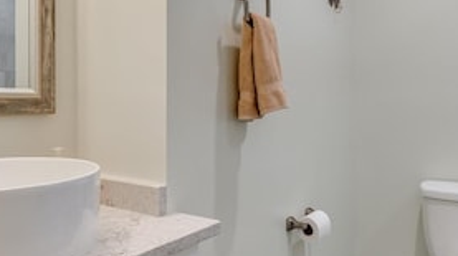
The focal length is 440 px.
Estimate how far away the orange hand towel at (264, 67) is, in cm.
136.7
